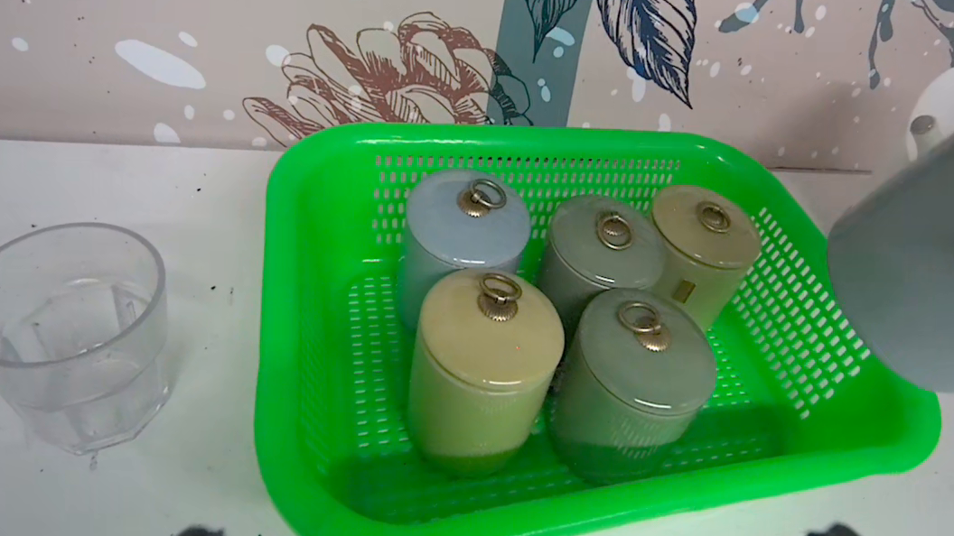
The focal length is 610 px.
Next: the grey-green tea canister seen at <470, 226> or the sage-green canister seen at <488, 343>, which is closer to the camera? The sage-green canister
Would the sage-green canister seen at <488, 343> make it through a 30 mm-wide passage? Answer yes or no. No
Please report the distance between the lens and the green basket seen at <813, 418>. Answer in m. Roughly 0.408 m
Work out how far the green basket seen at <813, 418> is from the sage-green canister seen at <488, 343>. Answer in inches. Roughly 9.7 in
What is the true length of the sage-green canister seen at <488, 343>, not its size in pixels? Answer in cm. Roughly 10.9 cm
